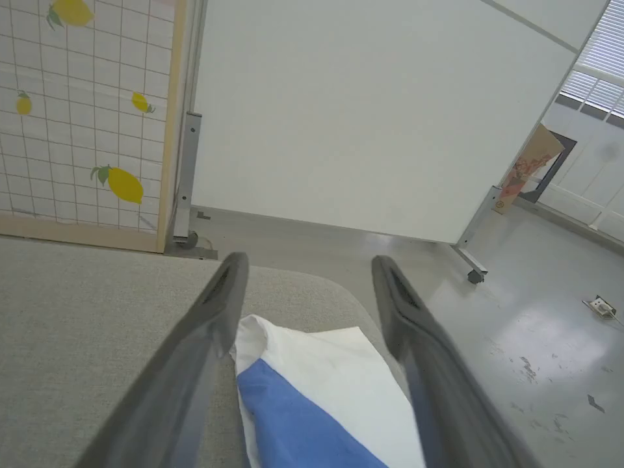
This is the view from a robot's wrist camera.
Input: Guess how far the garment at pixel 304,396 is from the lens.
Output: 24 cm
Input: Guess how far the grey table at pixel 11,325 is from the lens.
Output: 25 cm
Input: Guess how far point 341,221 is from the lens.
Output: 122 cm
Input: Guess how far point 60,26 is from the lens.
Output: 58 cm
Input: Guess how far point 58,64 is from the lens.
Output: 61 cm
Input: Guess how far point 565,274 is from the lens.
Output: 175 cm
